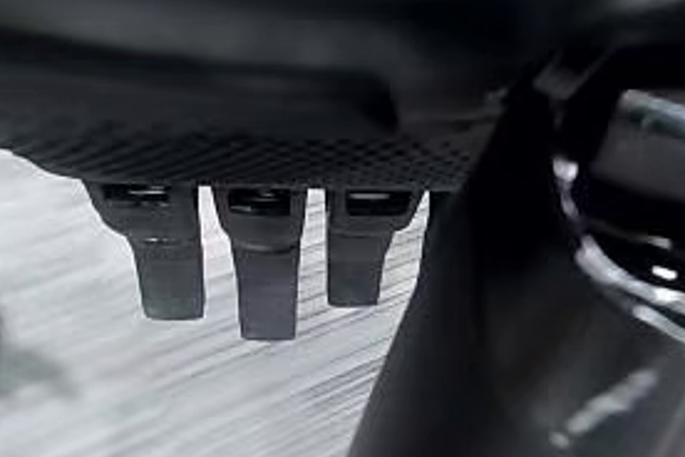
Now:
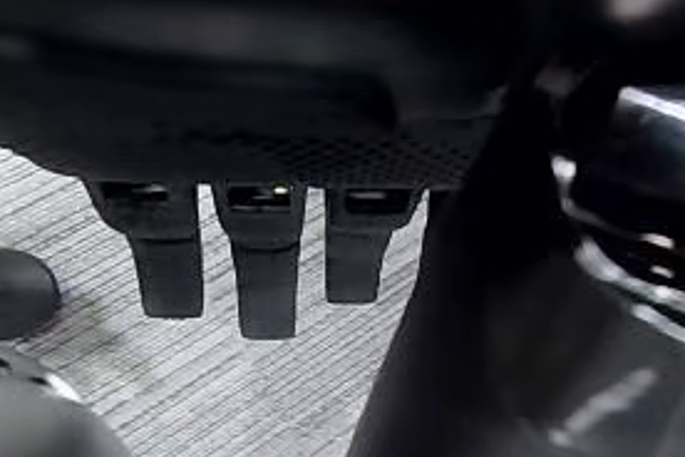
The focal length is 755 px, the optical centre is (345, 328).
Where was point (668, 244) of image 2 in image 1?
on the gripper
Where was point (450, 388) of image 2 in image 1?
on the gripper
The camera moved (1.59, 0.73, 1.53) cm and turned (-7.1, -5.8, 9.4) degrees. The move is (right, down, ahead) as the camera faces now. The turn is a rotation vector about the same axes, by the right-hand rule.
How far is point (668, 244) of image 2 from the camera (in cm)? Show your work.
In image 1: it moves with the camera, so can't triangulate
Estimated depth ≈ 5.8 cm
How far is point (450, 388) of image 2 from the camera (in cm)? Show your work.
In image 1: it moves with the camera, so can't triangulate
Estimated depth ≈ 6.6 cm
